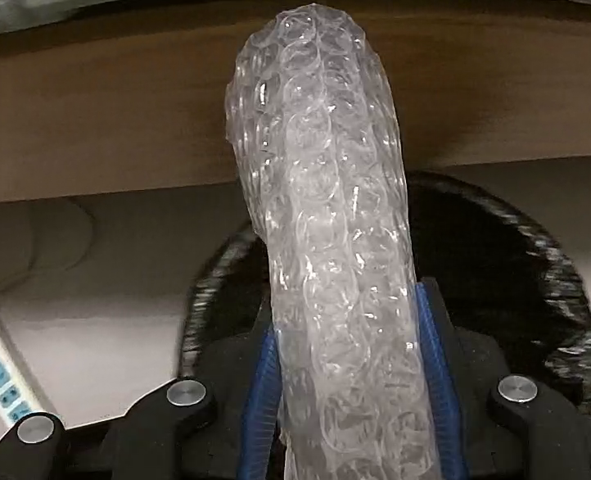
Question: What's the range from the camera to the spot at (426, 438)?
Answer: 8.2cm

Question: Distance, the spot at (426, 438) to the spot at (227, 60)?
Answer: 16.5cm

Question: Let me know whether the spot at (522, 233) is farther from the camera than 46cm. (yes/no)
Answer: No

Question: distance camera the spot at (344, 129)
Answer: 10.8cm

